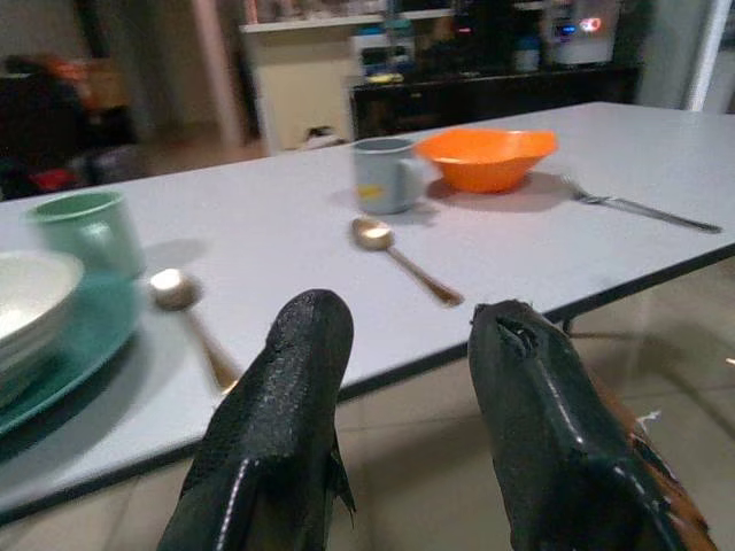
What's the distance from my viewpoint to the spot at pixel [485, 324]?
roughly 3.6 inches
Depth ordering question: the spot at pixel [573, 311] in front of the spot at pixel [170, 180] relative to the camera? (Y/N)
Y
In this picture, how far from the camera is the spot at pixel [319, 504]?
roughly 2.7 inches
